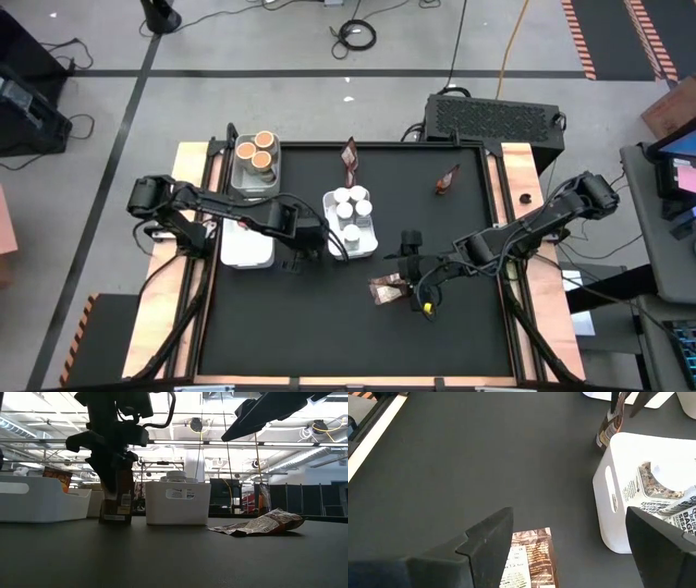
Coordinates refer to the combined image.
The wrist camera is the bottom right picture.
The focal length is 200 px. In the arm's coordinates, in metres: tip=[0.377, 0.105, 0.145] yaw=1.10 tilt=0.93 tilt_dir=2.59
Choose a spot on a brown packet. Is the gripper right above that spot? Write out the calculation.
Brown packet: pixel (526, 561)
Going straight down, the gripper lands at: (540, 564)
Gap right in the picture ≈ -0.017 m
Gap up in the picture ≈ 0.003 m
Picture right, in the arm's axes = (cos(yaw), sin(yaw)) = (cos(1.10), sin(1.10)) = (0.454, 0.891)
Picture up, in the arm's axes = (-sin(yaw), cos(yaw)) = (-0.891, 0.454)
Move = gap right * picture right + gap up * picture up = -0.017 * (0.454, 0.891) + 0.003 * (-0.891, 0.454) = (-0.010, -0.014) m
Target = tip + move = (0.377, 0.105) + (-0.010, -0.014) = (0.367, 0.091) m
Length of the move = sqrt((-0.010)^2 + (-0.014)^2) = 0.017 m
Lined up (within 0.02 m)? 0.017 < 0.02, so yes
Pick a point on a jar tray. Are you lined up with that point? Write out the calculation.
Jar tray: pixel (620, 529)
Going straight down, the gripper lands at: (540, 564)
Gap right in the picture ≈ 0.079 m
Gap up in the picture ≈ 0.028 m
Picture right, in the arm's axes = (cos(yaw), sin(yaw)) = (cos(1.10), sin(1.10)) = (0.454, 0.891)
Picture up, in the arm's axes = (-sin(yaw), cos(yaw)) = (-0.891, 0.454)
Move = gap right * picture right + gap up * picture up = 0.079 * (0.454, 0.891) + 0.028 * (-0.891, 0.454) = (0.011, 0.083) m
Target = tip + move = (0.377, 0.105) + (0.011, 0.083) = (0.388, 0.188) m
Length of the move = sqrt(0.011^2 + 0.083^2) = 0.084 m
Lined up (within 0.02 m)? 0.084 >= 0.02, so no
